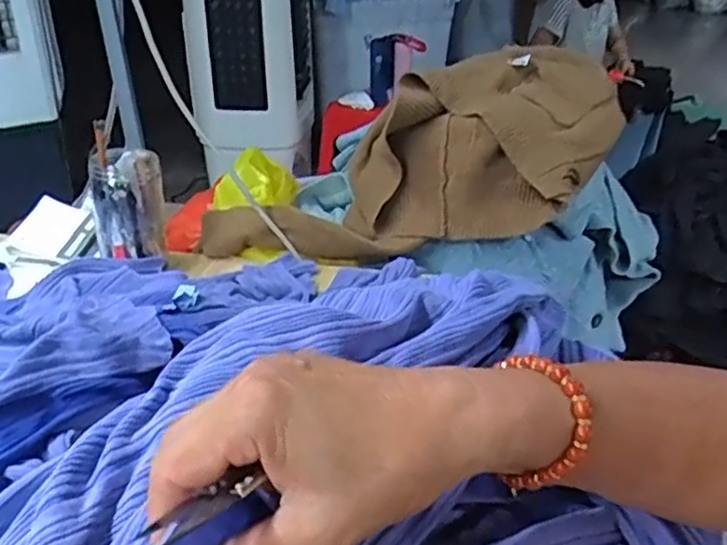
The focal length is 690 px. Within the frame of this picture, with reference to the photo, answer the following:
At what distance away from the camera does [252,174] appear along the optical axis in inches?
40.86

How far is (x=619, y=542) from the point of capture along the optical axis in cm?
36.8

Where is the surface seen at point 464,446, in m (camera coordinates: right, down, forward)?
(0.037, 0.064, 0.255)

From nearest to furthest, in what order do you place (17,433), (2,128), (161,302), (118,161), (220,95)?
1. (17,433)
2. (161,302)
3. (118,161)
4. (2,128)
5. (220,95)

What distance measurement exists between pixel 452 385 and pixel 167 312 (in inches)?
14.82

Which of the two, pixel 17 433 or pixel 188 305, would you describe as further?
pixel 188 305

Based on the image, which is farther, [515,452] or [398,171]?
[398,171]

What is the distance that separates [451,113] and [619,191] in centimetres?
32.3

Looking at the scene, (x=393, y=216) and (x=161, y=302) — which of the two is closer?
(x=161, y=302)

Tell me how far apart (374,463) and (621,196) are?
0.932 metres

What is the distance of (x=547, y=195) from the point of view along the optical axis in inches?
33.90

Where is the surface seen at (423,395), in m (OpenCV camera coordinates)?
(0.023, 0.047, 0.266)

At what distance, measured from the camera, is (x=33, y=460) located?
0.488 meters

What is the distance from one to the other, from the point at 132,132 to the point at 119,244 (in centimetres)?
13.9

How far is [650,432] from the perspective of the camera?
30.2 centimetres

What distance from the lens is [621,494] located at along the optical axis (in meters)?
0.325

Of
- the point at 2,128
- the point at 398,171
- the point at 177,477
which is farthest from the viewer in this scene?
the point at 2,128

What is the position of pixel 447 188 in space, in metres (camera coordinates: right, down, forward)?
(0.111, -0.111, 0.914)

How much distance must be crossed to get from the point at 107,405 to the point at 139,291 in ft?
0.866

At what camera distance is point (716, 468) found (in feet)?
1.043

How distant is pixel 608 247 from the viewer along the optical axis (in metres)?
1.008

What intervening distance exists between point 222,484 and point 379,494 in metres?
0.060

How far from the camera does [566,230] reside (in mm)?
939
